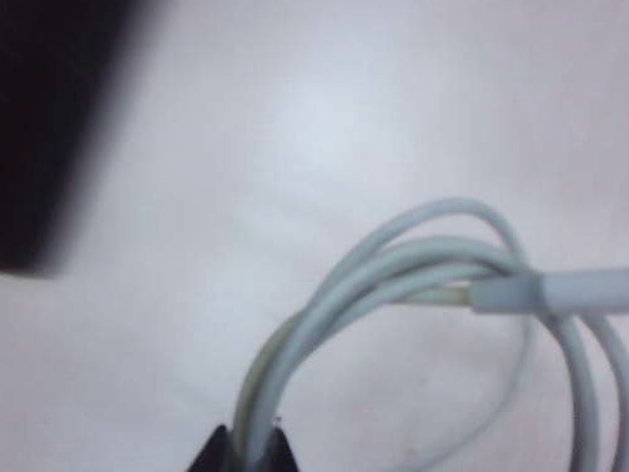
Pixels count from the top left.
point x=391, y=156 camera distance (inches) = 7.1
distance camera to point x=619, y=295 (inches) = 3.9
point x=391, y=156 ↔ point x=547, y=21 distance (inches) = 2.4
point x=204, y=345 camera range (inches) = 7.6
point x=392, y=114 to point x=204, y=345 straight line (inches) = 3.9
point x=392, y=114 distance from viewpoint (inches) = 7.0
